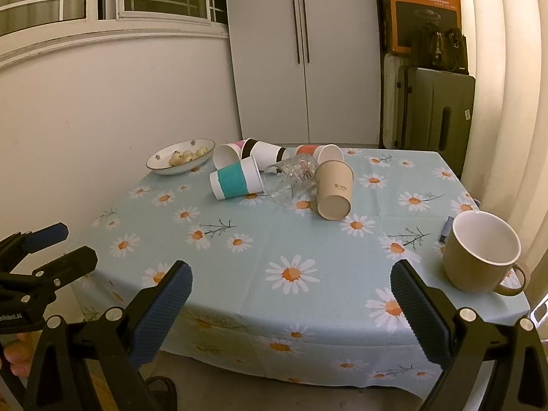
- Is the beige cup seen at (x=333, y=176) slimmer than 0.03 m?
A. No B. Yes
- A. No
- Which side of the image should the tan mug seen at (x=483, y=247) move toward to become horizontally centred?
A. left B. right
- A. left
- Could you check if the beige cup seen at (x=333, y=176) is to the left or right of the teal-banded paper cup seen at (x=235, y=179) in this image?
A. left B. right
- B. right
